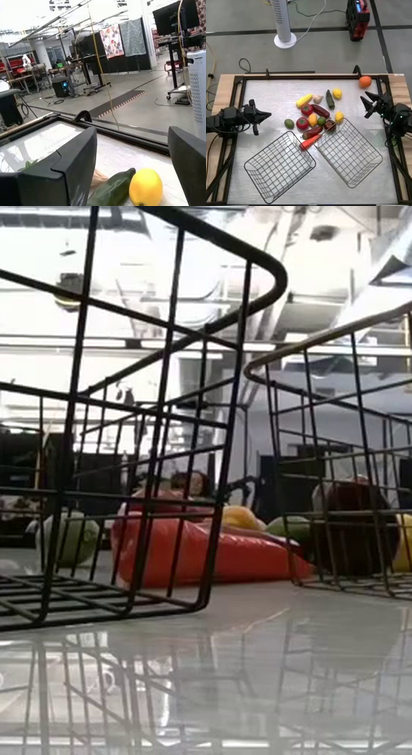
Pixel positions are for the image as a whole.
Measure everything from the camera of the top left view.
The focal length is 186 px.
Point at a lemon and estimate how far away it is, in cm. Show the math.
Position in the image: (146, 187)
Edges: (129, 187), (162, 187)
Apparent size = 162 - 129 = 33 px
Real size ≈ 5.0 cm
Distance = focal length · real size / apparent size = 186 · 5.0 / 33 = 28.2 cm
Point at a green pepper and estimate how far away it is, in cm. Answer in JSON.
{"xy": [114, 187], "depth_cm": 30.6}
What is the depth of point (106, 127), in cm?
58.0
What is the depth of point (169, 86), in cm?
409.5
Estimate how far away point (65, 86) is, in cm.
530.9
